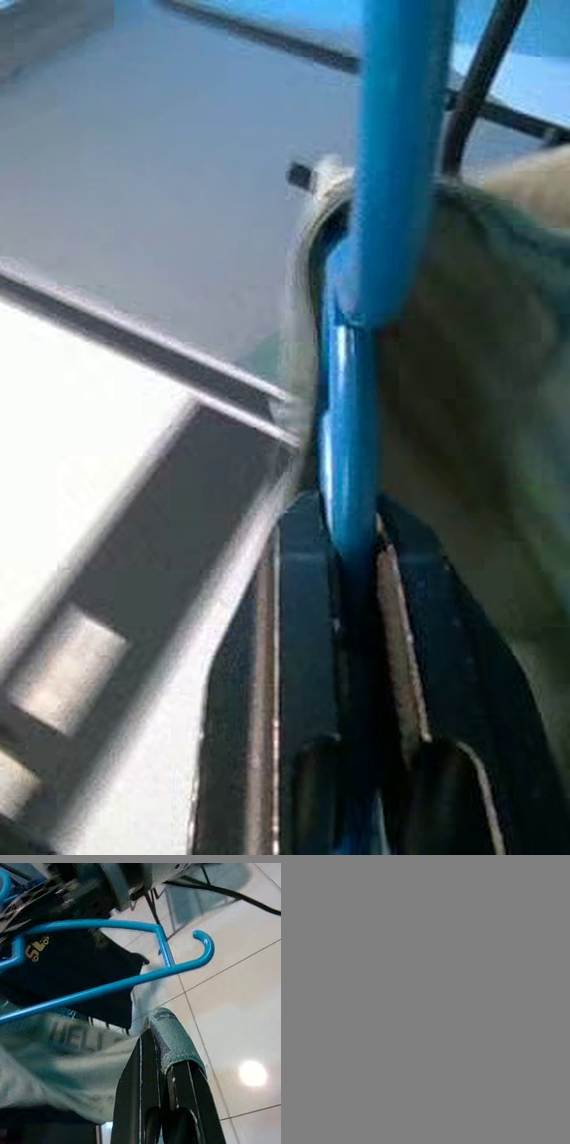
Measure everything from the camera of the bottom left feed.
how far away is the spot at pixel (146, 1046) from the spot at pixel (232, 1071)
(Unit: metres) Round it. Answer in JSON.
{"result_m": 0.89}
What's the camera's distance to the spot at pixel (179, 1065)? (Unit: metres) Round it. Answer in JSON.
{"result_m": 0.07}
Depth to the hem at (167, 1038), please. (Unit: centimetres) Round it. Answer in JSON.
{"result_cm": 8}
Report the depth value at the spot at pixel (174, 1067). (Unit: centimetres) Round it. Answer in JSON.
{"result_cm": 7}
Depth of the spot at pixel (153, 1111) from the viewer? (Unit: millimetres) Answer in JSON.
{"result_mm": 64}
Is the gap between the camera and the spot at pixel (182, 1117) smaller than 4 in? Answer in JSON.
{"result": true}
